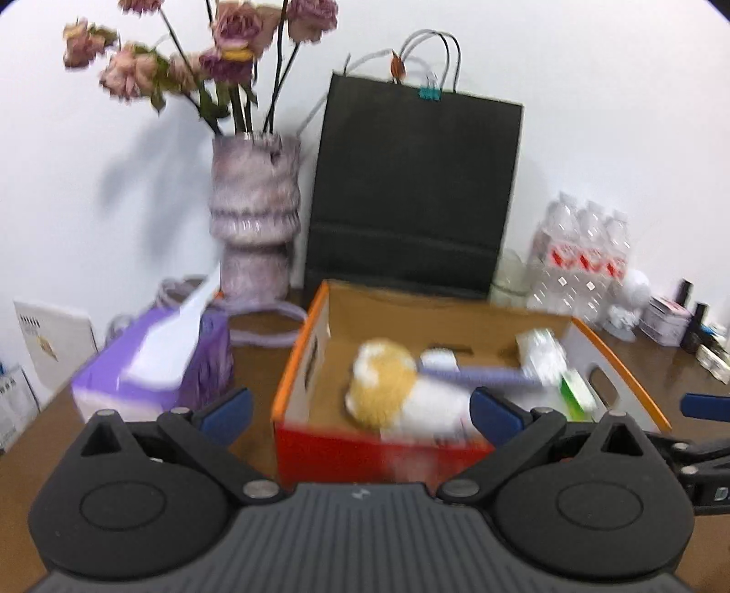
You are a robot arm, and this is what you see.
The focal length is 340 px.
1. From where the camera is, is the purple cloth near [479, 377] the more distant one compared to the purple tissue pack near [155, 361]?
A) Yes
B) No
A)
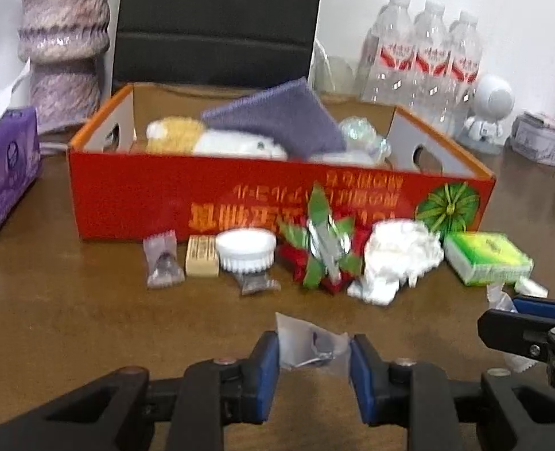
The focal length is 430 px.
2. From where the camera is, is the red-green bow near [320, 255] the more distant one compared to the point at [363, 381]?
A) No
B) Yes
B)
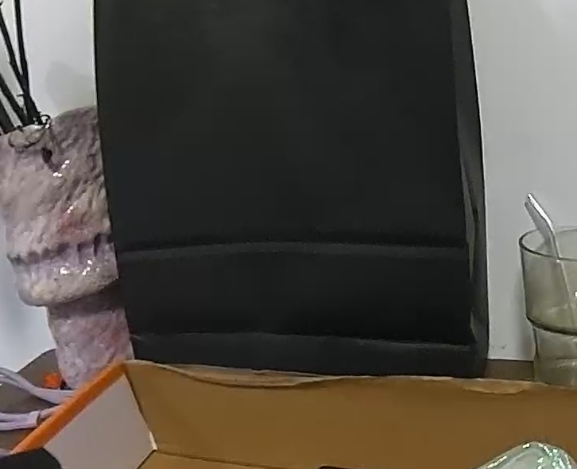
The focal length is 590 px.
3. From where the camera is, is the point at [71, 61] the more distant one compared to the box near [404, 400]?
A) No
B) Yes
B)
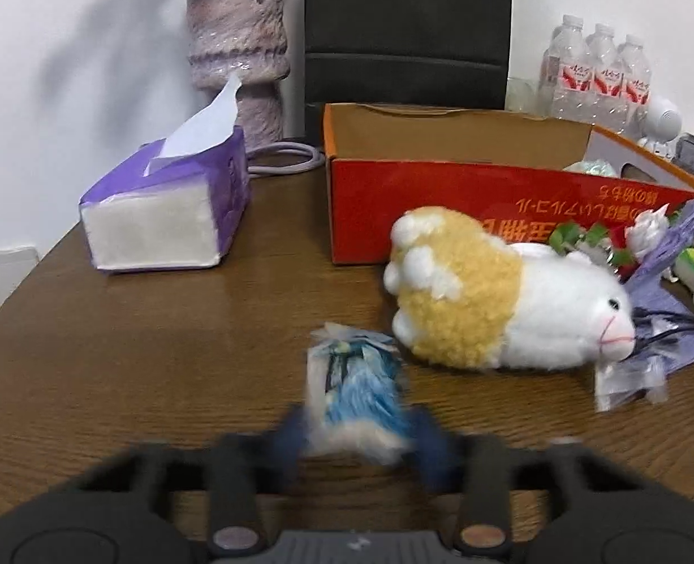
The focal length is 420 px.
4. From where the camera is, is the blue packet near [357, 383] the more distant one compared to the point at [228, 529]?
A) No
B) Yes
B)
